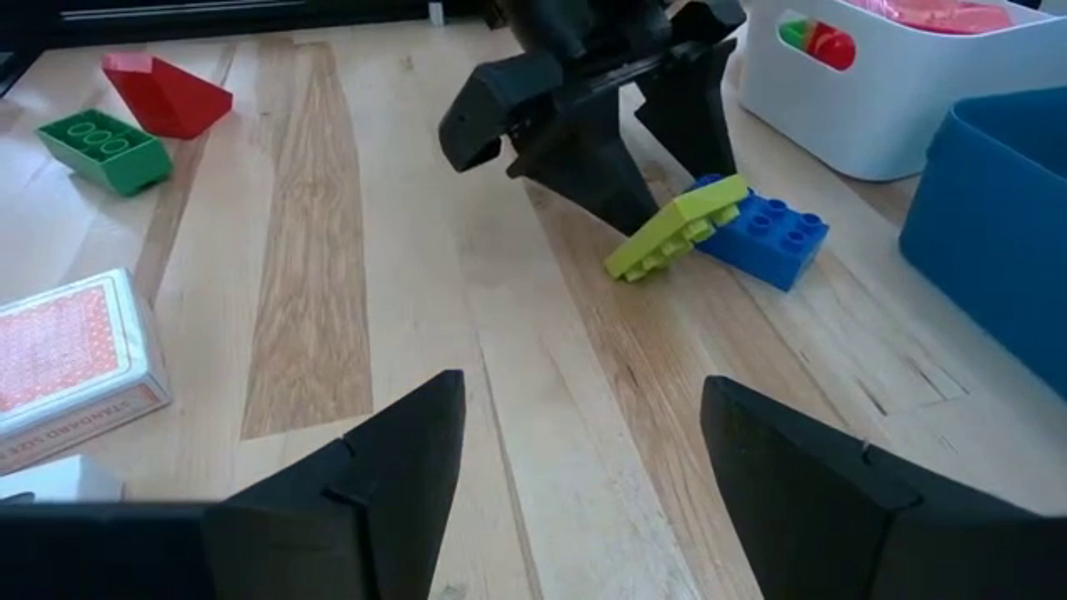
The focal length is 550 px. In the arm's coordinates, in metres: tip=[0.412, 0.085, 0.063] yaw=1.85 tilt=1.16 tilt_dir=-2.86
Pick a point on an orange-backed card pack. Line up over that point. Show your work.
Orange-backed card pack: pixel (84, 380)
Going straight down, the gripper lands at: (574, 548)
Error right in the picture: about -0.165 m
Error up in the picture: about 0.047 m
Picture right, in the arm's axes = (cos(yaw), sin(yaw)) = (cos(1.85), sin(1.85)) = (-0.276, 0.961)
Picture up, in the arm's axes = (-sin(yaw), cos(yaw)) = (-0.961, -0.276)
Move = error right * picture right + error up * picture up = -0.165 * (-0.276, 0.961) + 0.047 * (-0.961, -0.276) = (0.000, -0.172) m
Target = tip + move = (0.412, 0.085) + (0.000, -0.172) = (0.412, -0.087) m
Length of the move = sqrt(0.000^2 + (-0.172)^2) = 0.172 m
Lined up already (within 0.02 m)? 0.172 >= 0.02, so no
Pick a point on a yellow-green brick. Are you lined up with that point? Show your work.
Yellow-green brick: pixel (702, 209)
Going straight down, the gripper lands at: (574, 548)
Error right in the picture: about 0.056 m
Error up in the picture: about 0.118 m
Picture right, in the arm's axes = (cos(yaw), sin(yaw)) = (cos(1.85), sin(1.85)) = (-0.276, 0.961)
Picture up, in the arm's axes = (-sin(yaw), cos(yaw)) = (-0.961, -0.276)
Move = error right * picture right + error up * picture up = 0.056 * (-0.276, 0.961) + 0.118 * (-0.961, -0.276) = (-0.129, 0.021) m
Target = tip + move = (0.412, 0.085) + (-0.129, 0.021) = (0.283, 0.106) m
Length of the move = sqrt((-0.129)^2 + 0.021^2) = 0.131 m
Lined up (within 0.02 m)? 0.131 >= 0.02, so no
